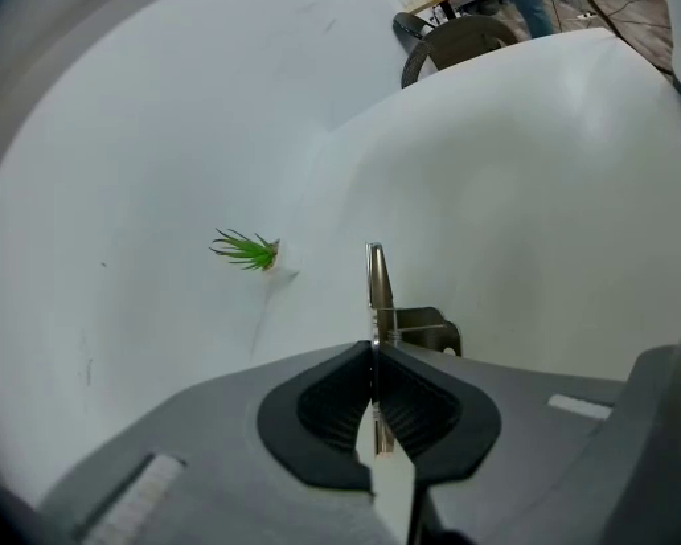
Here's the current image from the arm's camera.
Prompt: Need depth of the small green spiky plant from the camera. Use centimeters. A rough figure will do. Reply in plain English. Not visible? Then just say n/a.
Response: 29 cm from the camera.

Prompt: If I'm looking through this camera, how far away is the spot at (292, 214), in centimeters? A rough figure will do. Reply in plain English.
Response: I'd estimate 41 cm.

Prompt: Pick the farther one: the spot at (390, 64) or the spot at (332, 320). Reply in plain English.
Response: That's the spot at (390, 64).

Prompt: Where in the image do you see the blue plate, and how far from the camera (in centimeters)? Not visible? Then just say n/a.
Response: n/a

